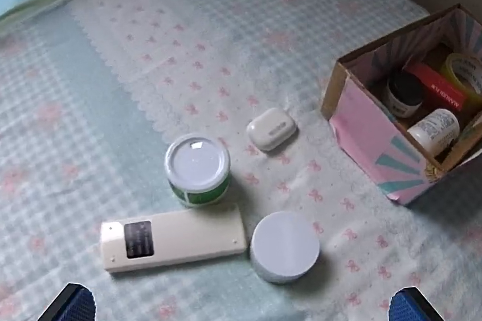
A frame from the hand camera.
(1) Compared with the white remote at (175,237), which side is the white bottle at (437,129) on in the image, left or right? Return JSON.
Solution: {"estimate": "right"}
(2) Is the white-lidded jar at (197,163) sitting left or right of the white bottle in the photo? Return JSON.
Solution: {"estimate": "left"}
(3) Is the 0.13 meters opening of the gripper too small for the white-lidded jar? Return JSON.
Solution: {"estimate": false}
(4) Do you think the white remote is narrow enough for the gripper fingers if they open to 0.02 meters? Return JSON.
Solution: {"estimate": false}
